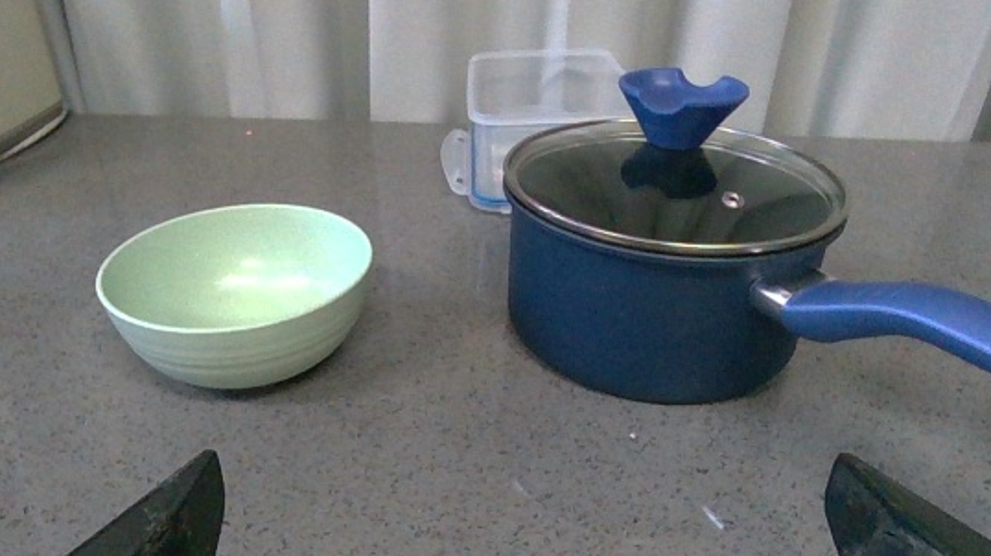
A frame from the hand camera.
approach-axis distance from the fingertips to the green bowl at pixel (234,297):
11 in
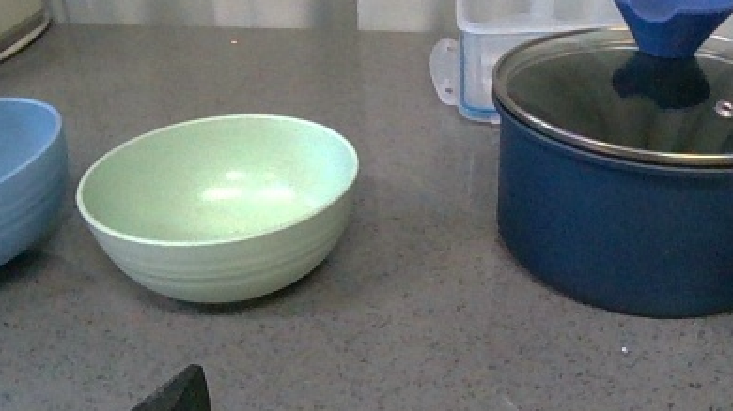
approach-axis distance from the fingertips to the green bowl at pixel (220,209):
11 in
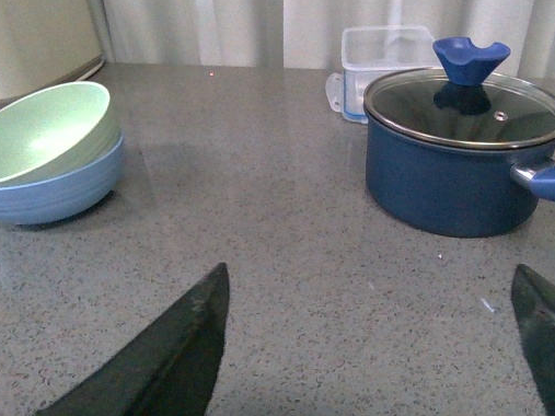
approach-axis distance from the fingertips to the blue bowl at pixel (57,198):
8 in
